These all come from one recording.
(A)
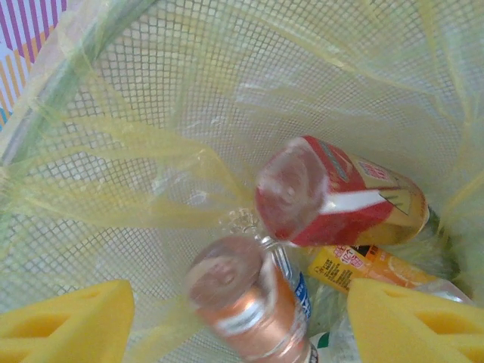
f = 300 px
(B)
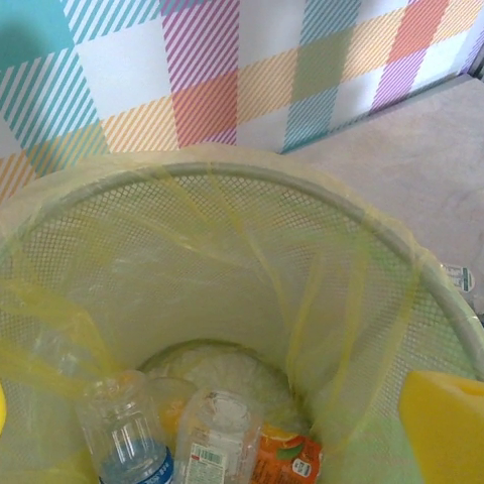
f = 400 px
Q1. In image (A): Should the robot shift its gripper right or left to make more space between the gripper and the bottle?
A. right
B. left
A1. B.

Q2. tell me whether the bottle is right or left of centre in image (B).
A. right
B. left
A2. B.

